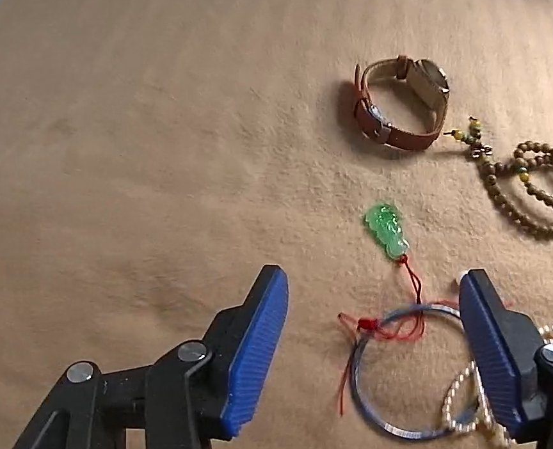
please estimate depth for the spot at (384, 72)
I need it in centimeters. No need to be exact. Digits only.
22

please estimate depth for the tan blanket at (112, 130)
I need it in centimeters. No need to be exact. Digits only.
22

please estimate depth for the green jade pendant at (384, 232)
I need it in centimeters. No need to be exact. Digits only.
20

